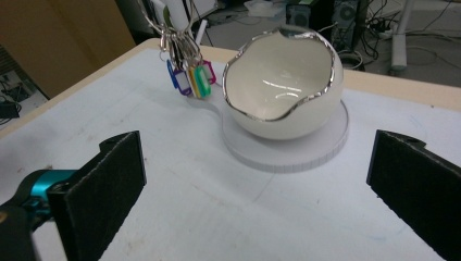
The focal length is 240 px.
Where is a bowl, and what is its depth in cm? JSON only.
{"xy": [282, 77], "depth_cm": 31.3}
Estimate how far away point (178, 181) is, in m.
0.29
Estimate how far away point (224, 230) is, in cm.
23.8
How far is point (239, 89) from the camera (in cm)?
29.6
